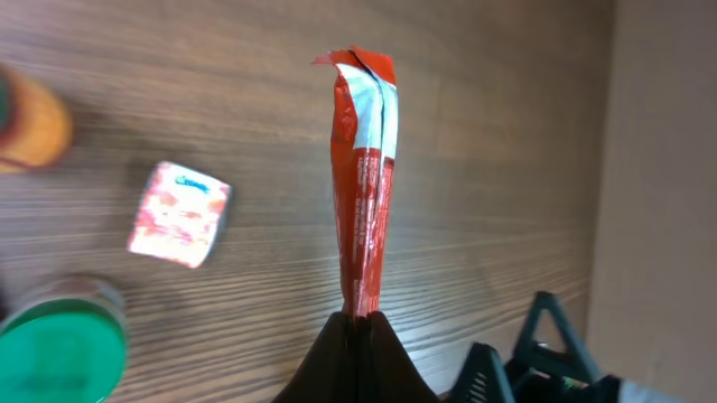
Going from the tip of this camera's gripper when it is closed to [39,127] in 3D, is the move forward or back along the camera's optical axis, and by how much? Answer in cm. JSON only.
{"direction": "forward", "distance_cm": 8.0}

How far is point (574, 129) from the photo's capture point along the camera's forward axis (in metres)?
0.650

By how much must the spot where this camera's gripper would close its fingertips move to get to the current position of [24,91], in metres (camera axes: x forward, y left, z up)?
(0.067, 0.150, 0.084)

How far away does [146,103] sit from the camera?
0.932ft

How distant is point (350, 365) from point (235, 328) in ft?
0.975

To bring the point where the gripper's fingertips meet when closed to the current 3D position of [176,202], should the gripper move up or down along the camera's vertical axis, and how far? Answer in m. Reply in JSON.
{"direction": "up", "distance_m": 0.034}

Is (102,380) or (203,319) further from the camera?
(203,319)

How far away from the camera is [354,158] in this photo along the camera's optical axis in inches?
3.74

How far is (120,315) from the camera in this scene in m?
0.246

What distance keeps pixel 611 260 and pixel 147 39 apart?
2.695 feet

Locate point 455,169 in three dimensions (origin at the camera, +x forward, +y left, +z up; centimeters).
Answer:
(48.5, -12.8, 4.4)

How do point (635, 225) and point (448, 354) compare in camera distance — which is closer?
point (448, 354)

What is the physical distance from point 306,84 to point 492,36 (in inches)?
11.97

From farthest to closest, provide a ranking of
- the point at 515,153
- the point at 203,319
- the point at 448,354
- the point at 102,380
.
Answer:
1. the point at 515,153
2. the point at 448,354
3. the point at 203,319
4. the point at 102,380

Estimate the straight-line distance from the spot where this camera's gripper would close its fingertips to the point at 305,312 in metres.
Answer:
0.301

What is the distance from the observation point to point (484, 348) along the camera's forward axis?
23.8 cm

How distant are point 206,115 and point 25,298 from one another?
0.606 feet

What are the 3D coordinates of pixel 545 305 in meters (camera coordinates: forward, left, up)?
(0.301, -0.155, -0.086)

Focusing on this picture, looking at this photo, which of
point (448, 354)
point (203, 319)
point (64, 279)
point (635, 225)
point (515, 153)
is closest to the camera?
point (64, 279)

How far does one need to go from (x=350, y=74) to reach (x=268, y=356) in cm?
33.7

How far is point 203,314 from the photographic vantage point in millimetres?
322

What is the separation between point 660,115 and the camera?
2.129 feet

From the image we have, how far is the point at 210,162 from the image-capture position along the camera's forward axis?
31.4 centimetres

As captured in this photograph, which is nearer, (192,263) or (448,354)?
(192,263)

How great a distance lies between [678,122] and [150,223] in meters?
0.813

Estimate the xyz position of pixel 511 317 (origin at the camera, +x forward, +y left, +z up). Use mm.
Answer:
(590, -248, -188)

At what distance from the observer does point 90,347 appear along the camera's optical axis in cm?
20.8
